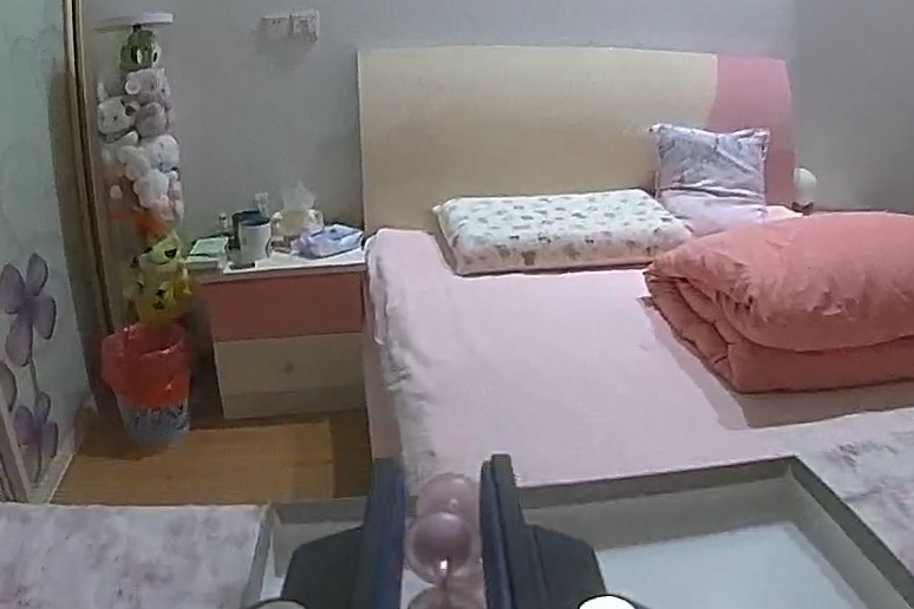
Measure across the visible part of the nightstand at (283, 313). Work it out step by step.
True size ~ 45.9 cm
Opposite edges: (279, 254), (291, 414)
Size in the image = sqrt((291 - 279)**2 + (414 - 254)**2) = 160 px
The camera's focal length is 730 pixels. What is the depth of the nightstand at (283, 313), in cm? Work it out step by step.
Distance from the camera = focal length * true size / size in the image = 730 * 45.9 / 160 = 209.4 cm
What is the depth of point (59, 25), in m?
1.805
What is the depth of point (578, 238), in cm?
183.5
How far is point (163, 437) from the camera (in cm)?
188.3
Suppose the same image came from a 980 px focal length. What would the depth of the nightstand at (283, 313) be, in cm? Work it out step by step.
Distance from the camera = focal length * true size / size in the image = 980 * 45.9 / 160 = 281.1 cm
